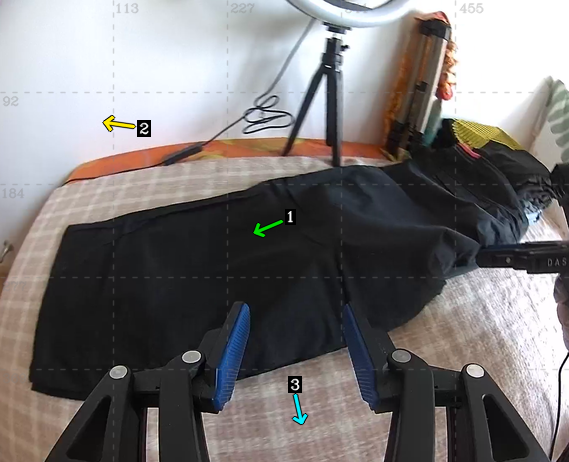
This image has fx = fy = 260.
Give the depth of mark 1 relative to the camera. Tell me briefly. That's 10.1 inches.
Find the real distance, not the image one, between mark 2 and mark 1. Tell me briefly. ~14.6 inches
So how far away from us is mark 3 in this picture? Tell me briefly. Estimated at 5.4 inches.
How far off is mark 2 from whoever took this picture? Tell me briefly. It's roughly 13.7 inches from the lens.
